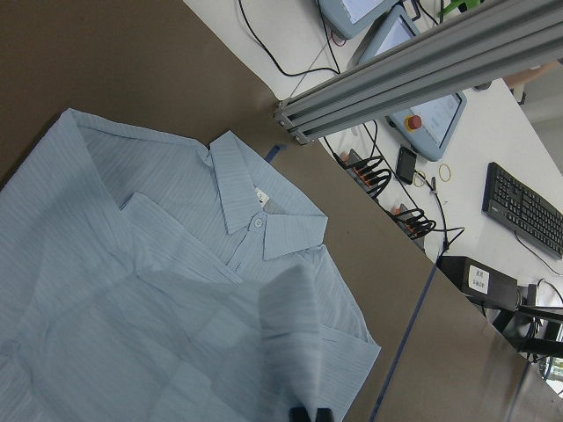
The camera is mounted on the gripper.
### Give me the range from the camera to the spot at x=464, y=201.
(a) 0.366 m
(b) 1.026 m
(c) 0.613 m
b

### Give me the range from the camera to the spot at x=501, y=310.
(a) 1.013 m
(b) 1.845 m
a

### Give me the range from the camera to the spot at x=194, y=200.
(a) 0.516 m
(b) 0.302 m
a

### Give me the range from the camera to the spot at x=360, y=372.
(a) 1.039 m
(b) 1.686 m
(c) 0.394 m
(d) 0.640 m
d

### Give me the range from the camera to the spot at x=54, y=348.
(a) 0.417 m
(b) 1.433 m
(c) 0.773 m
a

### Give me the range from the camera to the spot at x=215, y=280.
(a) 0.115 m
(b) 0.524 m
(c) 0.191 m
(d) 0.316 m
b

